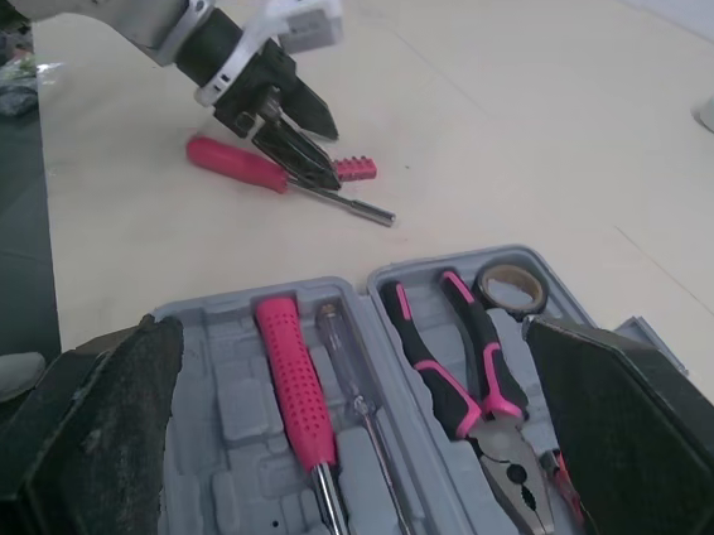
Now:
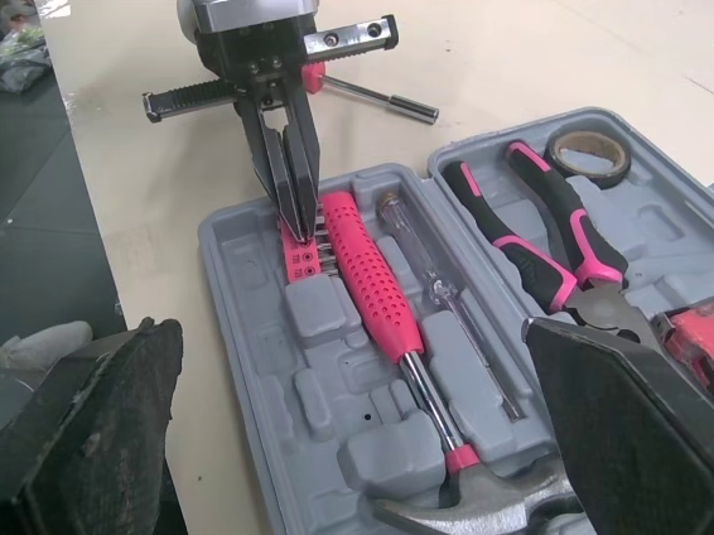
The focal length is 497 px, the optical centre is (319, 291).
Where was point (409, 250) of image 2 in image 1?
[338, 362]
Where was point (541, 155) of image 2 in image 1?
[469, 285]
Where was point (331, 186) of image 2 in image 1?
[276, 292]
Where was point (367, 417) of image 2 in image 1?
[275, 523]
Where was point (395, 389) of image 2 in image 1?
[304, 498]
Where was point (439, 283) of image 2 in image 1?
[360, 399]
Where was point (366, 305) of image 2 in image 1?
[289, 413]
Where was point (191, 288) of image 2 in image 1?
hidden
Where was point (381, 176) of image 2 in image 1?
[323, 288]
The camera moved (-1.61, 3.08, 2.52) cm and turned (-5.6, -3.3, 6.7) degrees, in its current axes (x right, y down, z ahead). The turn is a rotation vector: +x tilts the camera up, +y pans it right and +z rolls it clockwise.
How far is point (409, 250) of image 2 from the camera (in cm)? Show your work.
Same point in image 1: (338, 362)
Lens distortion: small
With the camera's turn undone = (338, 362) rotated by (5.6, 3.3, -6.7) degrees = (372, 309)
Parallax in y = 309 − 250 = 59 px
Pixels from centre = 309 − 291 = 18 px
Depth = (focal length × move down − pixels from centre × move ahead) / parallax = (497 × 3.08 − 18 × 2.52) / 59 = (1530.76 − 45.36) / 59 = 1485.4 / 59 = 25.2 cm
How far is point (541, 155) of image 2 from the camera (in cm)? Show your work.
Same point in image 1: (469, 285)
Lens distortion: small
With the camera's turn undone = (469, 285) rotated by (5.6, 3.3, -6.7) degrees = (497, 216)
Parallax in y = 216 − 155 = 61 px
Pixels from centre = 216 − 291 = -75 px
Depth = (focal length × move down − pixels from centre × move ahead) / parallax = (497 × 3.08 − (-75) × 2.52) / 61 = (1530.76 − (-189)) / 61 = 1719.76 / 61 = 28.2 cm
